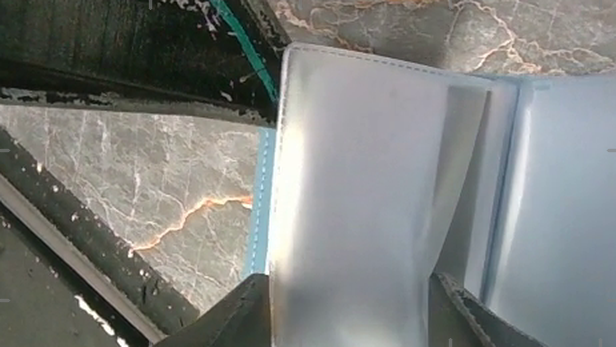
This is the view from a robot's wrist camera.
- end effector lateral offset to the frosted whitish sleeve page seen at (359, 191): Right by 0.2 centimeters
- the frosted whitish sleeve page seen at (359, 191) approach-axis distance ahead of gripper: 1.4 centimeters
